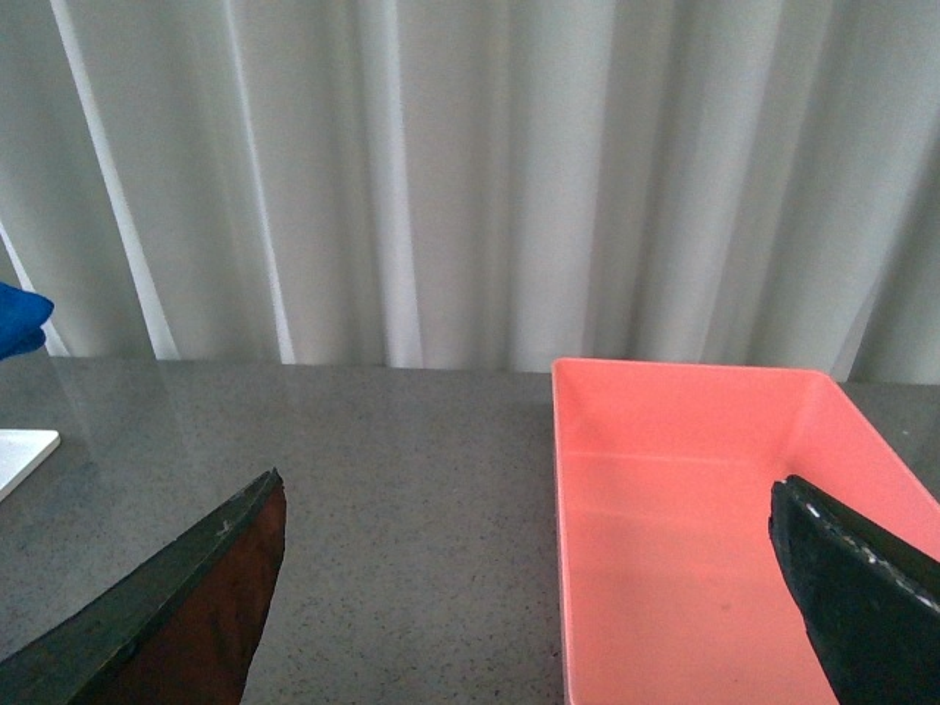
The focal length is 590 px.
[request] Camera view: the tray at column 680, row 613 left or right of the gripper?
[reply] Hmm, right.
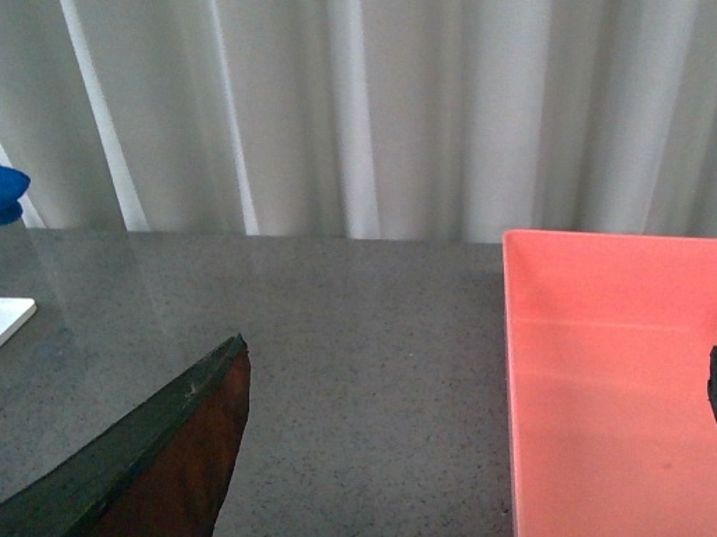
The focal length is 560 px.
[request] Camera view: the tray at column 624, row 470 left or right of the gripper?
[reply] Hmm, right.
